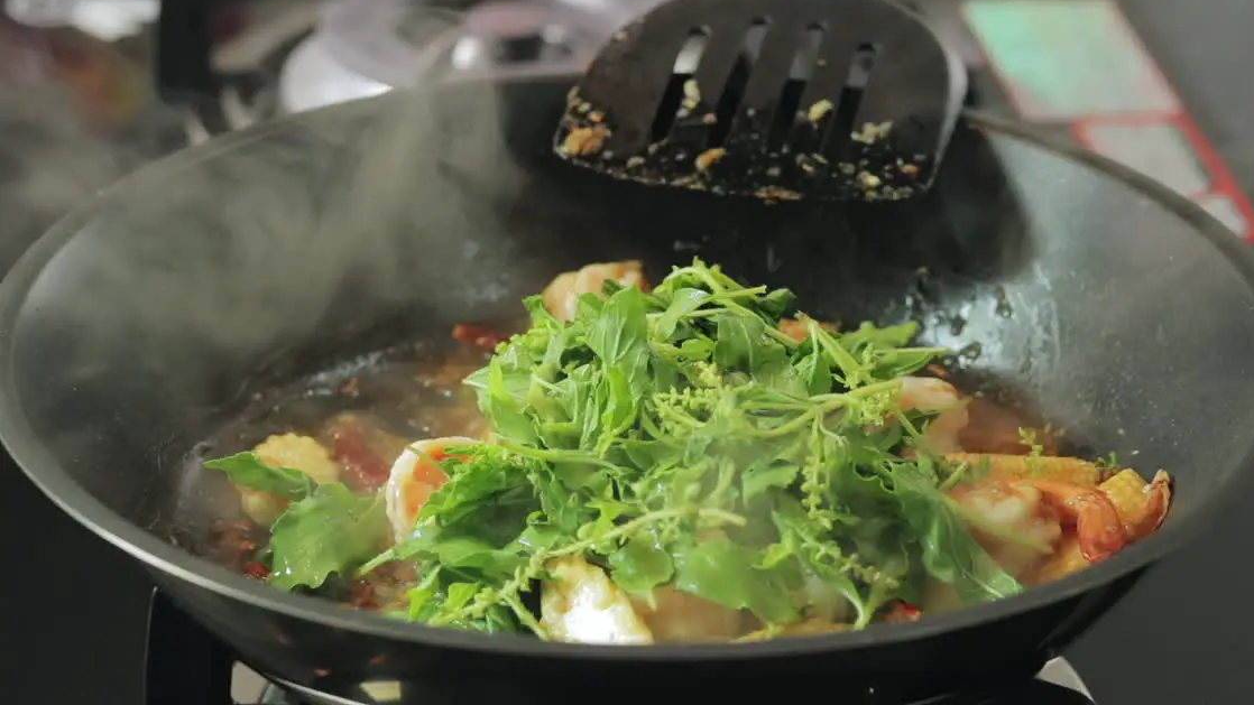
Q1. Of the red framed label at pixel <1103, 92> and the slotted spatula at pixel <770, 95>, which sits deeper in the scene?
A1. the red framed label

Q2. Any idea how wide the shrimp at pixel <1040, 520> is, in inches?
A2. ~0.8 in

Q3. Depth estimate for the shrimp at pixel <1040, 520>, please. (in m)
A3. ~0.453 m

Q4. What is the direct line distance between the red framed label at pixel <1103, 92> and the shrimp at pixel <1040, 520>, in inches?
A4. ~10.4 in

